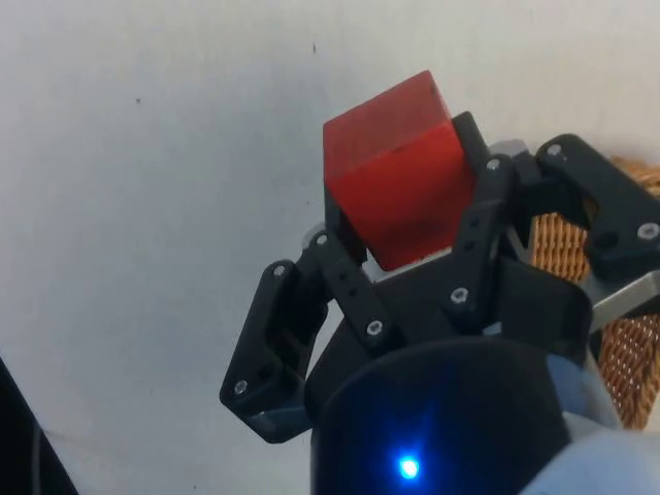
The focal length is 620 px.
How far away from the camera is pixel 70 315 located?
1.616ft

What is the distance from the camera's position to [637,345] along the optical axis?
18.07 inches

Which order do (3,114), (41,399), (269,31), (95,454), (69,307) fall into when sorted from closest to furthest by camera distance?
1. (269,31)
2. (3,114)
3. (69,307)
4. (41,399)
5. (95,454)

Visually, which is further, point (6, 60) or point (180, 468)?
point (180, 468)

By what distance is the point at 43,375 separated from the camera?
53.4 centimetres

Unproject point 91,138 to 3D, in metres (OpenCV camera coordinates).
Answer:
(-0.154, -0.077, 0.404)

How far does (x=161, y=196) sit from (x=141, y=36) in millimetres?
107

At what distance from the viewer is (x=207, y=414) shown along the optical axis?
0.561 metres

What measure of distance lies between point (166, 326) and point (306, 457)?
196 mm

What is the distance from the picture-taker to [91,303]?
48.6 centimetres

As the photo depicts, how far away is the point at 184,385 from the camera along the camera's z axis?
539 mm

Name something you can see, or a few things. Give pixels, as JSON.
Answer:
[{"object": "cube", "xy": [400, 182]}]

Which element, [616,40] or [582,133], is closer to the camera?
[616,40]

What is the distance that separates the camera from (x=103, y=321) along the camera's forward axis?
19.55 inches

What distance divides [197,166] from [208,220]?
42 millimetres

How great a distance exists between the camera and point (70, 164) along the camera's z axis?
1.362 ft

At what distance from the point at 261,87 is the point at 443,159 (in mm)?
223

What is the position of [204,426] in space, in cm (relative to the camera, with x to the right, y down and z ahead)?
(-11.5, 15.2, 57.1)
